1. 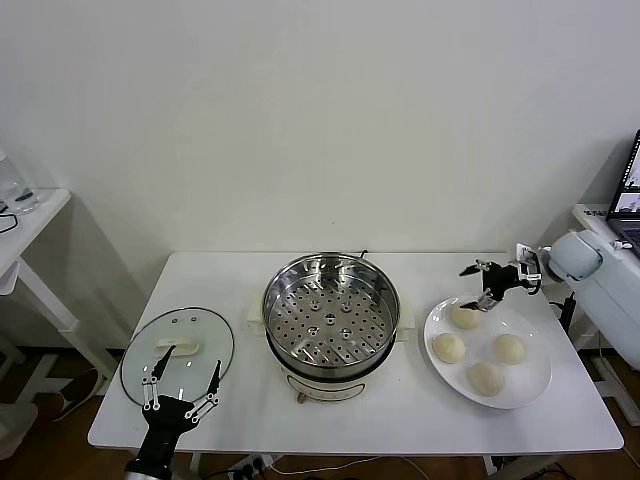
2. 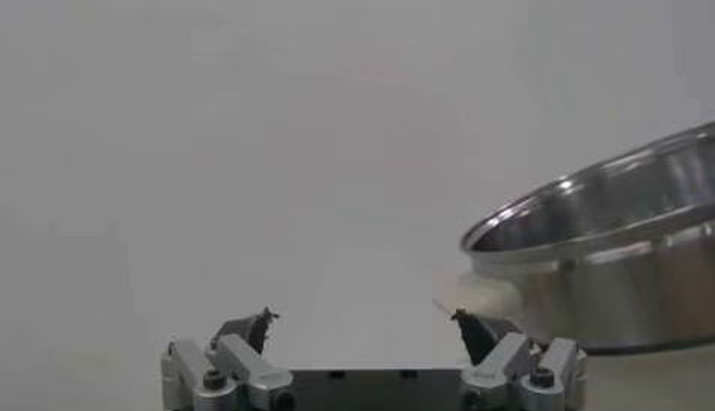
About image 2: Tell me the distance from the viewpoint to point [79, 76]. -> roughly 0.616 m
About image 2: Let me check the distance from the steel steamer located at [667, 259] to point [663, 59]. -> roughly 0.619 m
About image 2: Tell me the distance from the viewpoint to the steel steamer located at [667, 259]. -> roughly 0.274 m
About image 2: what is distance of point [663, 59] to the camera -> roughly 0.760 m
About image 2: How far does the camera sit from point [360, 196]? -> roughly 0.693 m
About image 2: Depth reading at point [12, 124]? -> roughly 0.608 m
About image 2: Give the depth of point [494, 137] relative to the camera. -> roughly 0.728 m
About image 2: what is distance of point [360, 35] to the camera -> roughly 0.674 m
